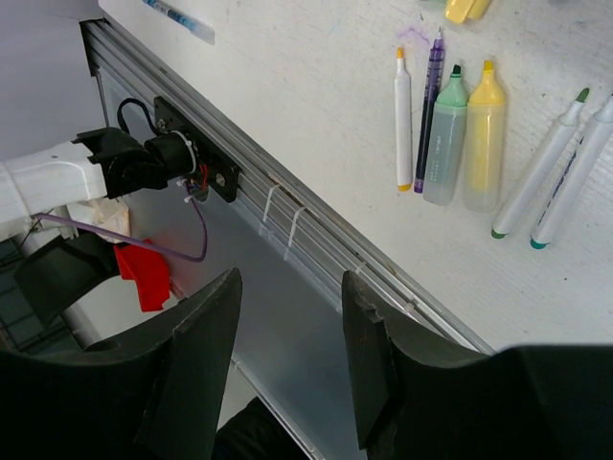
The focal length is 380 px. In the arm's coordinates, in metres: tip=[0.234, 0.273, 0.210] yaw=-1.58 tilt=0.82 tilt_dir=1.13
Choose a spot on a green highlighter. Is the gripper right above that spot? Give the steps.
Green highlighter: at (445, 138)
Going straight down, the gripper lands at: (481, 157)
Error right in the image ≈ -0.028 m
Error up in the image ≈ 0.007 m
Image right, in the arm's axes = (cos(yaw), sin(yaw)) = (cos(-1.58), sin(-1.58)) = (-0.009, -1.000)
Image up, in the arm's axes = (-sin(yaw), cos(yaw)) = (1.000, -0.009)
Move = error right × image right + error up × image up = -0.028 × (-0.009, -1.000) + 0.007 × (1.000, -0.009) = (0.007, 0.028) m
Goal = tip + move = (0.234, 0.273) + (0.007, 0.028) = (0.241, 0.301) m
Length of the move = √(0.007² + 0.028²) = 0.029 m
Lined up (within 0.02 m)? 0.029 ≥ 0.02, so no
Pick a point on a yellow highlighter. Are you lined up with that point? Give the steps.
Yellow highlighter: at (488, 101)
Going straight down, the gripper lands at: (481, 157)
Error right in the image ≈ -0.004 m
Error up in the image ≈ 0.037 m
Image right, in the arm's axes = (cos(yaw), sin(yaw)) = (cos(-1.58), sin(-1.58)) = (-0.009, -1.000)
Image up, in the arm's axes = (-sin(yaw), cos(yaw)) = (1.000, -0.009)
Move = error right × image right + error up × image up = -0.004 × (-0.009, -1.000) + 0.037 × (1.000, -0.009) = (0.037, 0.004) m
Goal = tip + move = (0.234, 0.273) + (0.037, 0.004) = (0.271, 0.277) m
Length of the move = √(0.037² + 0.004²) = 0.037 m
Lined up (within 0.02 m)? 0.037 ≥ 0.02, so no
